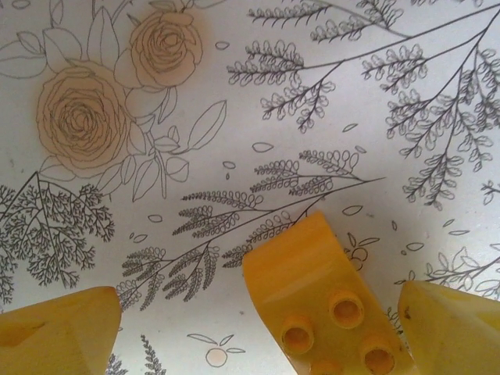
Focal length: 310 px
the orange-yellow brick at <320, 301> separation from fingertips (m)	0.020
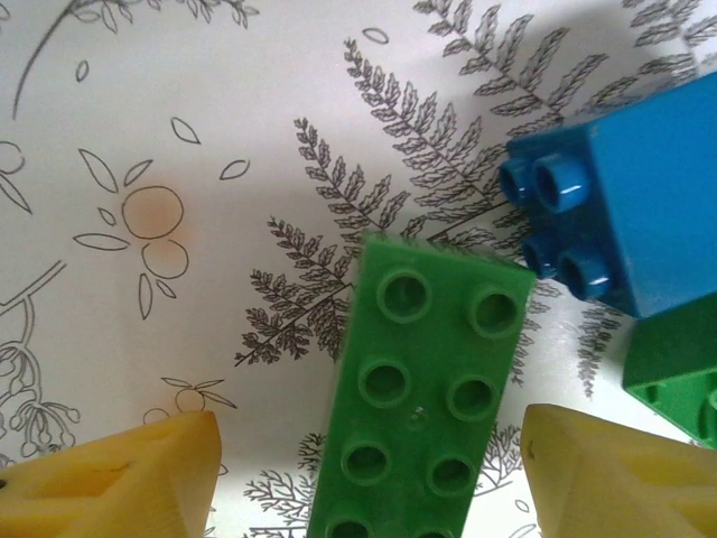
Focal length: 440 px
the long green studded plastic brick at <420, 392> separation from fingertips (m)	0.020
